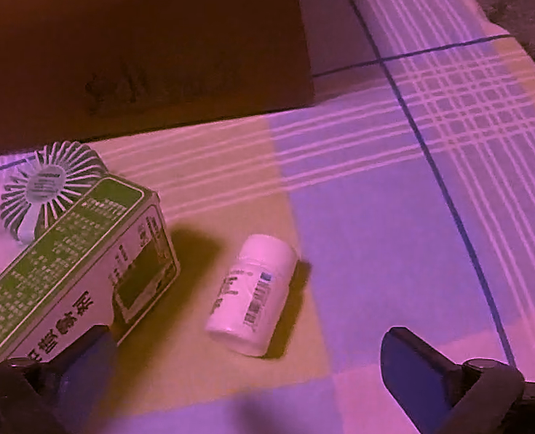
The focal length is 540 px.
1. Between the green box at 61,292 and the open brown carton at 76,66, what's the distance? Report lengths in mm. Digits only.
135
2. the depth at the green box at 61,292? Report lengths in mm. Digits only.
190
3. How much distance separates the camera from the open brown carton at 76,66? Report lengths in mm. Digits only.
268
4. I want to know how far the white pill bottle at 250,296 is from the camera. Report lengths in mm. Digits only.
218
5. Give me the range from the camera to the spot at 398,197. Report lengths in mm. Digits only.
261
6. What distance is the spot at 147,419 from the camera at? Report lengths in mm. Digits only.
222
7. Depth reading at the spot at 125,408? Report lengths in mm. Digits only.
225
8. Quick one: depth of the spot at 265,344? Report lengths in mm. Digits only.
220
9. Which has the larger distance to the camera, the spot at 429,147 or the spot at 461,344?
spot at 429,147
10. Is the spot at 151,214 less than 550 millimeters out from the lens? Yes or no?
Yes
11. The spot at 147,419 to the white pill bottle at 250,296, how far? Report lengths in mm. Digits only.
72
